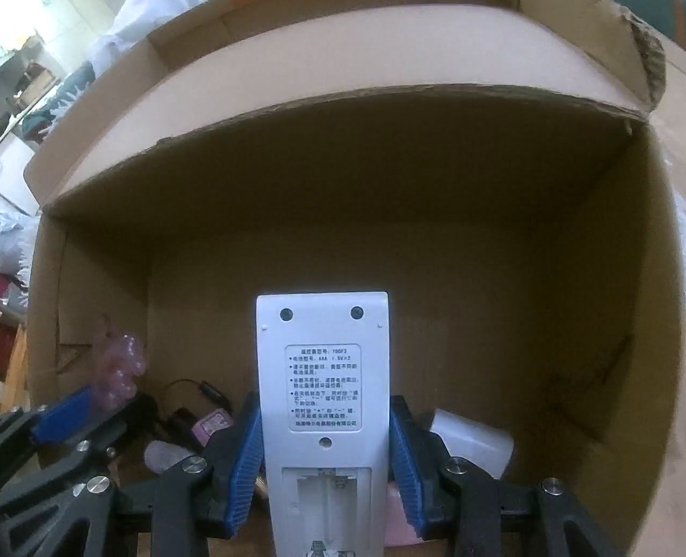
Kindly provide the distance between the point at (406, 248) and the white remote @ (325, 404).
Around 9.9 centimetres
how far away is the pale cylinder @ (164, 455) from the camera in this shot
Around 17.2 centimetres
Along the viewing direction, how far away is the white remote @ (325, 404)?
Around 10.1 centimetres
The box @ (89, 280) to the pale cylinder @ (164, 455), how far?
Around 12.7 centimetres
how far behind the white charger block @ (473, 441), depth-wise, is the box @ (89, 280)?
Around 4.4 centimetres
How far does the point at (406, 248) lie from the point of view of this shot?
Around 17.3 centimetres
